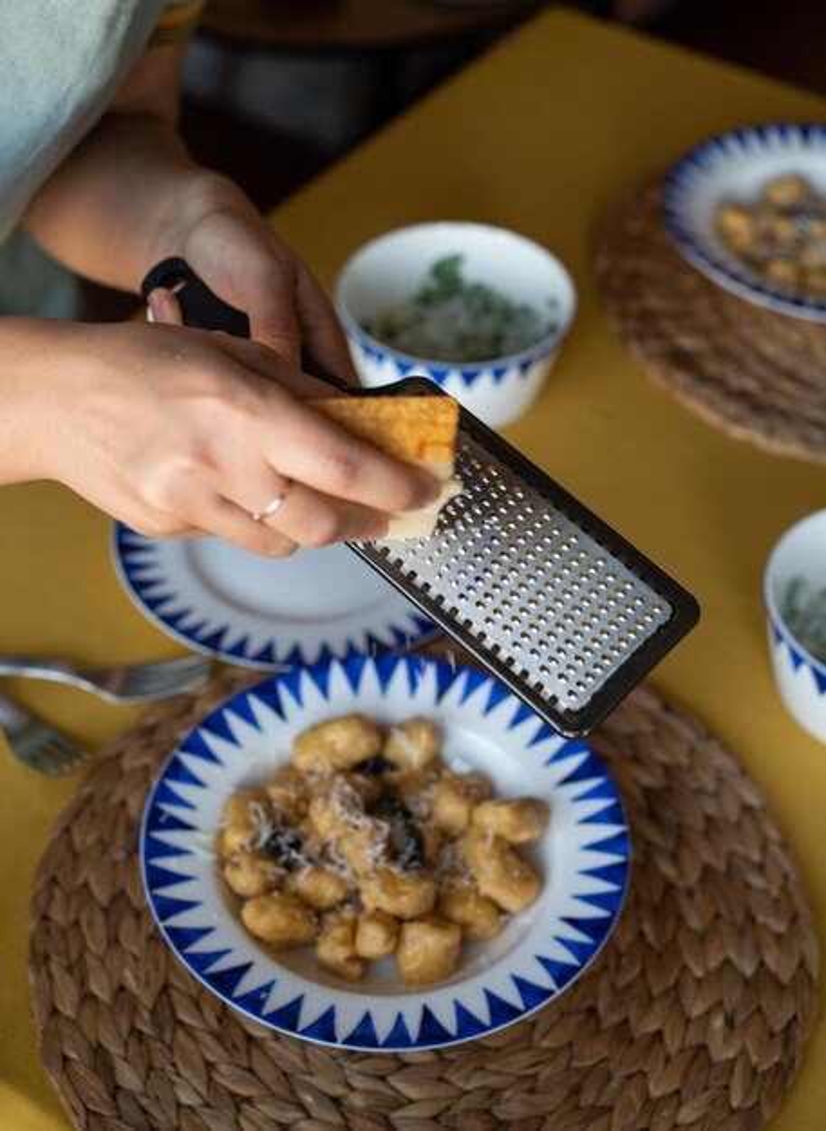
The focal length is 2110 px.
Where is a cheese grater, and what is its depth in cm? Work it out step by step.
Location: (512, 564)
Endpoints: (170, 261), (642, 672)
Apparent size = sqrt((642 - 170)**2 + (672 - 261)**2) = 626 px
True size ~ 27.5 cm
Depth = focal length * true size / apparent size = 2110 * 27.5 / 626 = 92.7 cm
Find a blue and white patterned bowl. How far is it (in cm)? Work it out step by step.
Location: (467, 743)
Endpoints: (141, 844), (626, 869)
Apparent size = sqrt((626 - 141)**2 + (869 - 844)**2) = 486 px
True size ~ 22.2 cm
Depth = focal length * true size / apparent size = 2110 * 22.2 / 486 = 96.4 cm
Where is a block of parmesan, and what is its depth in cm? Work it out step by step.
Location: (405, 443)
Endpoints: (373, 398), (445, 503)
Apparent size = sqrt((445 - 373)**2 + (503 - 398)**2) = 127 px
True size ~ 5.0 cm
Depth = focal length * true size / apparent size = 2110 * 5.0 / 127 = 83.1 cm
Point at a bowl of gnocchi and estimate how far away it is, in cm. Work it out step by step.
Location: (384, 855)
Endpoints: (141, 841), (626, 869)
Apparent size = sqrt((626 - 141)**2 + (869 - 841)**2) = 486 px
True size ~ 22.3 cm
Depth = focal length * true size / apparent size = 2110 * 22.3 / 486 = 96.8 cm
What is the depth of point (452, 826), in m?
0.994
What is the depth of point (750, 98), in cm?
152.0
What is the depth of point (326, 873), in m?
0.969
